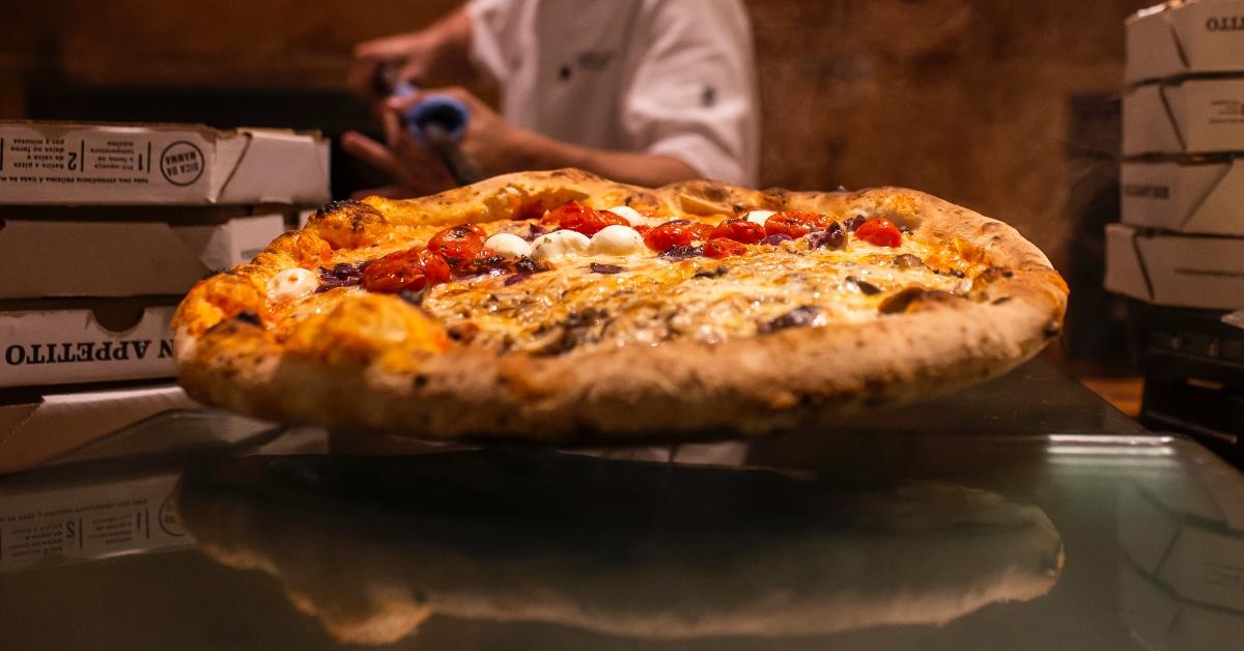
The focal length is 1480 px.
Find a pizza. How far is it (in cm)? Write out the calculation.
Position in the image: (616, 312)
Edge pixels: (174, 326), (1064, 293)
Apparent size = √((1064 - 174)² + (326 - 293)²) = 891 px
True size ≈ 32.0 cm
Depth = focal length × true size / apparent size = 1480 × 32.0 / 891 = 53.2 cm
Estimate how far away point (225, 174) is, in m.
0.707
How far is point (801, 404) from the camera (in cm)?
47.7
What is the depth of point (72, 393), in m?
0.699
